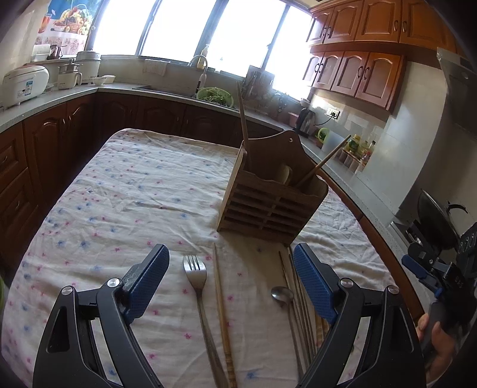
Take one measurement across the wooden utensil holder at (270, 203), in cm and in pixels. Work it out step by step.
Real span ≈ 18.9 cm
Edge pixels: (261, 238), (295, 132)
Apparent span = sqrt((295 - 261)^2 + (238 - 132)^2) = 111 px
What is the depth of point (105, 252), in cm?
19.5
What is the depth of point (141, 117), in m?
1.094
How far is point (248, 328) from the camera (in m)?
0.180
